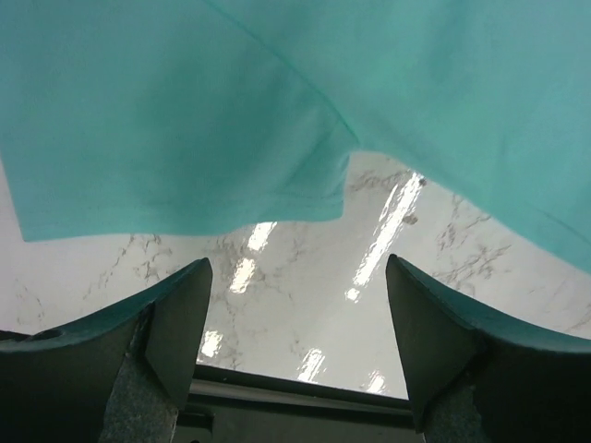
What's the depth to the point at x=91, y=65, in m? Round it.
0.15 m
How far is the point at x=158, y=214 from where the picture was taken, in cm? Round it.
19 cm
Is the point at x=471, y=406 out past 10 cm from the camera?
No
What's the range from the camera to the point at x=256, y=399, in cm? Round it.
25 cm
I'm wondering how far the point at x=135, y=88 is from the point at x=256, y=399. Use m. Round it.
0.21 m
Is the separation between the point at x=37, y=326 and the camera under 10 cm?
No
